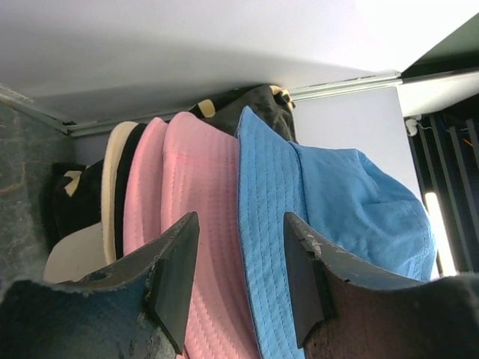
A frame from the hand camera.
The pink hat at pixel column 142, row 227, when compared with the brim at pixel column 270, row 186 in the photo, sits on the left.
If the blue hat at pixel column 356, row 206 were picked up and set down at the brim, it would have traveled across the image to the left.
